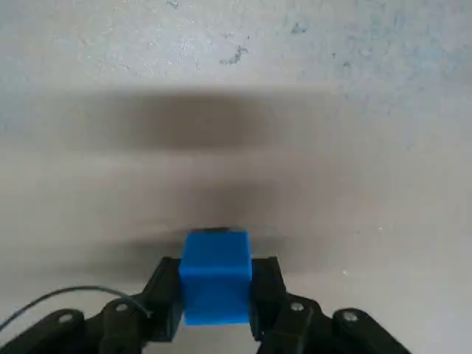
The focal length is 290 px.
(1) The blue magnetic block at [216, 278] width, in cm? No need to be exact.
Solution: 3
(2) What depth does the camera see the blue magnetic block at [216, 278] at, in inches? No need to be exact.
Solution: 5
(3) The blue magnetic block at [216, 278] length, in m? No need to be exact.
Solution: 0.05
